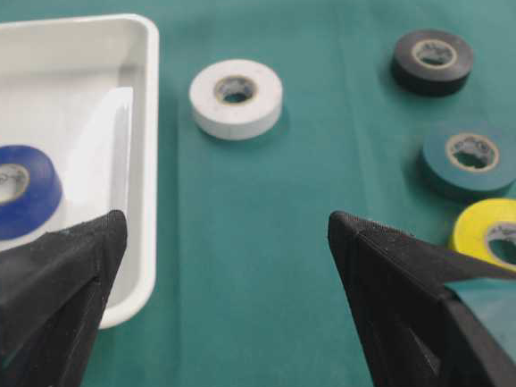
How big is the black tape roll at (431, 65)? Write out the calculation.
Physical size ≈ 6.5 cm
Edge pixels: (392, 63), (472, 63)
Size in pixels = 472 − 392 = 80 px
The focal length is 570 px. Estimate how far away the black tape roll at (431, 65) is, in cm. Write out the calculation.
Distance = focal length × physical size / size in pixels = 570 × 6.5 / 80 = 46.3 cm
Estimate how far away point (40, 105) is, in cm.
49.3
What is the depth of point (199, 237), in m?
0.409
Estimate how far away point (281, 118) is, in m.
0.474
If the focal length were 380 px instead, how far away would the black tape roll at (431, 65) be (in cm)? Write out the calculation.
Distance = focal length × physical size / size in pixels = 380 × 6.5 / 80 = 30.9 cm
